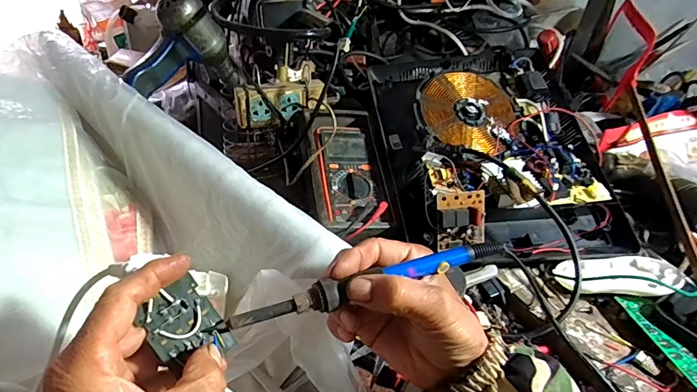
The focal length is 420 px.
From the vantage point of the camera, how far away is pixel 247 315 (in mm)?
257

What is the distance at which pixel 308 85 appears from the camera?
0.612 m

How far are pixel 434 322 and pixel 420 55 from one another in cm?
73.1

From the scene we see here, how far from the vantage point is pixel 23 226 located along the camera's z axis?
0.338m

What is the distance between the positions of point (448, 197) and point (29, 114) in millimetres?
477

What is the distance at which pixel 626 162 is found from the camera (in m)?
0.660

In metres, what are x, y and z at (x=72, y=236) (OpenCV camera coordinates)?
(-0.250, 0.037, 0.360)

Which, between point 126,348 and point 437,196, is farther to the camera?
point 437,196

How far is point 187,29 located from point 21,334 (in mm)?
385

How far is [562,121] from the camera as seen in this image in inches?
24.55

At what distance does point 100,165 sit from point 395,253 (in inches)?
13.97

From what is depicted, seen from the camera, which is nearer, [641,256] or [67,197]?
[67,197]

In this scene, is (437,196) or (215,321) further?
(437,196)

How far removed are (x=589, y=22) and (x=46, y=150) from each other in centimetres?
84.2

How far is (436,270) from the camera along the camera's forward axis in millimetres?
300

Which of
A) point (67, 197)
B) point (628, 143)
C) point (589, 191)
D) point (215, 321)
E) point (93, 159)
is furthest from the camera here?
point (628, 143)

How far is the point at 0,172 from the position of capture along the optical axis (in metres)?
0.366

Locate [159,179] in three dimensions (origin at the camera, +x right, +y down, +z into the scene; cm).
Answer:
(-19.8, -1.7, 42.5)

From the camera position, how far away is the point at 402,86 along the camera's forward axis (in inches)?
26.88

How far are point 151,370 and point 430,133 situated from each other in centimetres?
44.6

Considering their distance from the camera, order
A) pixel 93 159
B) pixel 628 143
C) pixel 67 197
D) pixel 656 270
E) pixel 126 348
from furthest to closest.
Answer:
pixel 628 143, pixel 656 270, pixel 93 159, pixel 67 197, pixel 126 348

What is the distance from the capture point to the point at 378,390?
0.384 m

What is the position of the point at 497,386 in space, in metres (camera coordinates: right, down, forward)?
(0.096, 0.124, 0.277)
